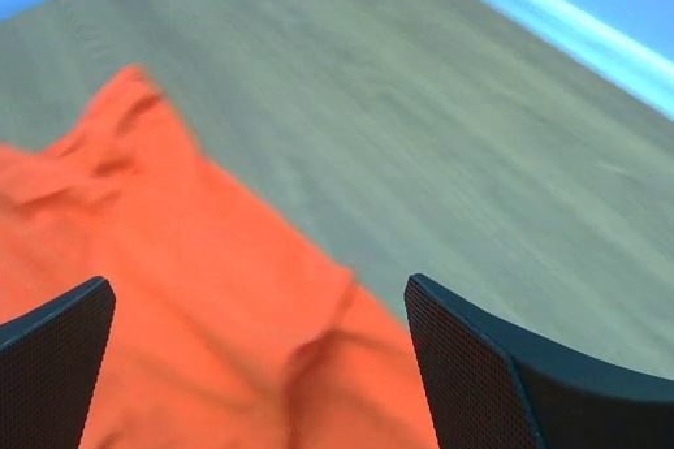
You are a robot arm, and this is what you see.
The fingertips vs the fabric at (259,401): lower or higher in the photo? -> Higher
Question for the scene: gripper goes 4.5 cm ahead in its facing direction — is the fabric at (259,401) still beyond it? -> No
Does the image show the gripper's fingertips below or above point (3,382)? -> Above
